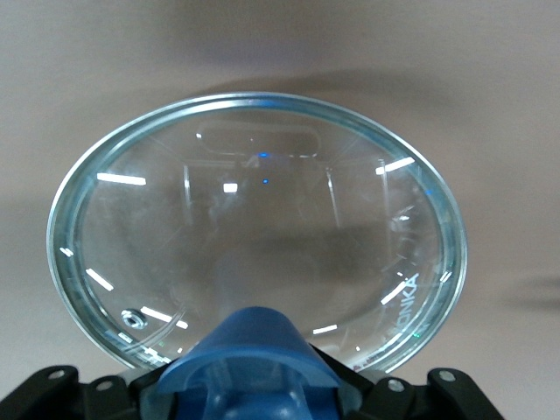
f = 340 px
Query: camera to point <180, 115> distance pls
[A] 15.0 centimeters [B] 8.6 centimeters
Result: A
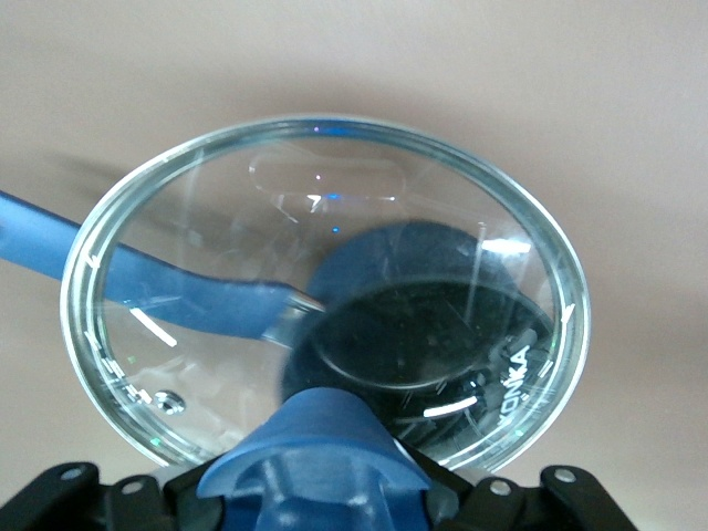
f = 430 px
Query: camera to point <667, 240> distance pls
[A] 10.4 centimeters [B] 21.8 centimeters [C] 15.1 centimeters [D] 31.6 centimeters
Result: D
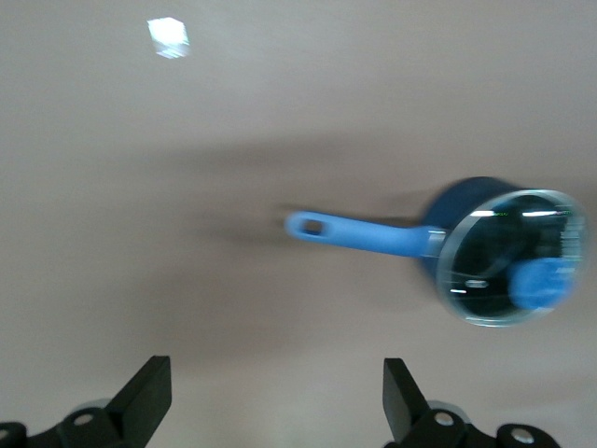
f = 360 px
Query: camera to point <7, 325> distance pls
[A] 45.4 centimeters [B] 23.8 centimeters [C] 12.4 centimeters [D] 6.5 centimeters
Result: A
